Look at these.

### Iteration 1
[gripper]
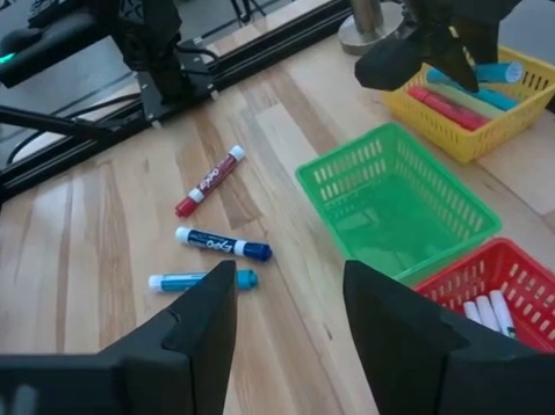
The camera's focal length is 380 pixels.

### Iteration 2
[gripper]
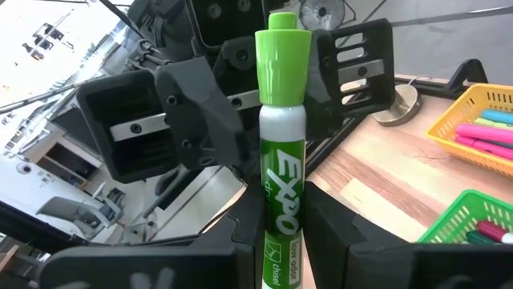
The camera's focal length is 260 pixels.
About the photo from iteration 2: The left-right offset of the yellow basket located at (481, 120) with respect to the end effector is 32.7 centimeters to the right.
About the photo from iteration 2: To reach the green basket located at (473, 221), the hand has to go right.
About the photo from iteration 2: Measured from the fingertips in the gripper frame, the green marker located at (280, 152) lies 0.2 centimeters to the left, 2.2 centimeters up and 1.4 centimeters back.
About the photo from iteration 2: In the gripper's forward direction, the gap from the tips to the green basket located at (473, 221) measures 16.7 centimeters.
